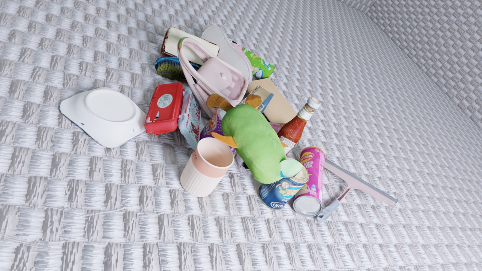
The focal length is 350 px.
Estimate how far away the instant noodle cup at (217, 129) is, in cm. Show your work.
Opposite edges: (198, 137), (236, 153)
Actual size across the view ≈ 10.1 cm
Apparent size = √((236 − 198)² + (153 − 137)²) = 41 px
Depth = focal length × actual size ÷ apparent size = 350 × 10.1 ÷ 41 = 86.2 cm
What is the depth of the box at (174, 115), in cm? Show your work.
Opposite edges: (177, 82), (158, 134)
Actual size across the view ≈ 13.7 cm
Apparent size = √((177 − 158)² + (134 − 82)²) = 55 px
Depth = focal length × actual size ÷ apparent size = 350 × 13.7 ÷ 55 = 87.2 cm
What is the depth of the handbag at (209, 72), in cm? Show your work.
Opposite edges: (195, 40), (232, 105)
Actual size across the view ≈ 21.1 cm
Apparent size = √((232 − 195)² + (105 − 40)²) = 75 px
Depth = focal length × actual size ÷ apparent size = 350 × 21.1 ÷ 75 = 98.5 cm
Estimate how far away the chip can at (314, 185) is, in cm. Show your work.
Opposite edges: (311, 146), (306, 216)
Actual size across the view ≈ 18.5 cm
Apparent size = √((311 − 306)² + (216 − 146)²) = 70 px
Depth = focal length × actual size ÷ apparent size = 350 × 18.5 ÷ 70 = 92.5 cm
